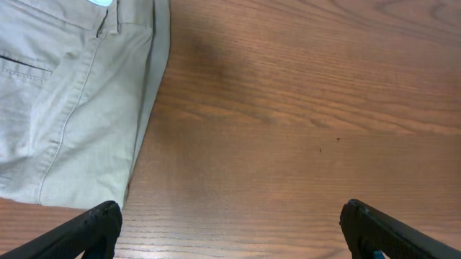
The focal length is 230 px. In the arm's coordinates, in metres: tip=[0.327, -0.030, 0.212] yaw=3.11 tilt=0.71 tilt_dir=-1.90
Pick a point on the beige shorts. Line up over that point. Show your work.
Beige shorts: at (65, 108)
Spot straight below the gripper: (189, 190)
Gap right in the picture ≈ -0.141 m
Gap up in the picture ≈ 0.087 m
Picture right, in the arm's axes = (cos(yaw), sin(yaw)) = (cos(3.11), sin(3.11)) = (-1.000, 0.032)
Picture up, in the arm's axes = (-sin(yaw), cos(yaw)) = (-0.032, -1.000)
Move = gap right × picture right + gap up × picture up = -0.141 × (-1.000, 0.032) + 0.087 × (-0.032, -1.000) = (0.138, -0.092) m
New position = tip + move = (0.327, -0.030) + (0.138, -0.092) = (0.465, -0.122) m
Distance to move = √(0.138² + (-0.092)²) = 0.166 m
Lined up before the move (within 0.02 m)? 0.166 ≥ 0.02, so no
